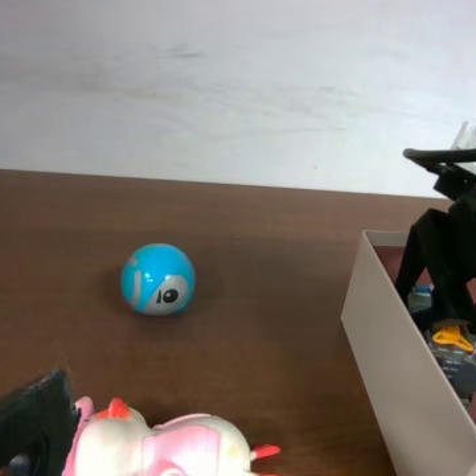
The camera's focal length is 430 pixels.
1. Should a rope on the blue ball be pulled leftwards to centre it in the frame?
no
2. Would a student be correct in claiming the camera is closer to the pink-and-white duck toy than to the blue ball?
yes
3. Which wording, closer to or farther from, turns 'the pink-and-white duck toy is ___ the lens than the blue ball' into a correct statement?
closer to
4. With image rows numbered from the top starting at zero, is the row number of the pink-and-white duck toy smaller than that of the blue ball?
no
5. If you counted objects on each side of the photo's vertical midline, which side's count, left or right, would leave out the blue ball?
right
